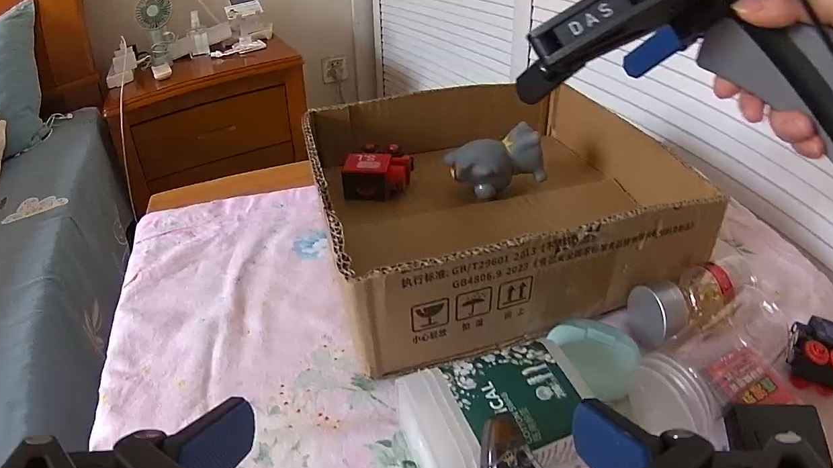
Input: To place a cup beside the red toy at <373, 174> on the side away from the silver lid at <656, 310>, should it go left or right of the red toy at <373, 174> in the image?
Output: left
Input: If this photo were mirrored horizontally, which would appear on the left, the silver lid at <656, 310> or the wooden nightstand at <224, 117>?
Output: the silver lid
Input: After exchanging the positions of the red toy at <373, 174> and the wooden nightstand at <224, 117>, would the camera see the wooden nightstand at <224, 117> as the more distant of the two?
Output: no
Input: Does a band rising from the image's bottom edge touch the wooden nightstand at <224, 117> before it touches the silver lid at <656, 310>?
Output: no
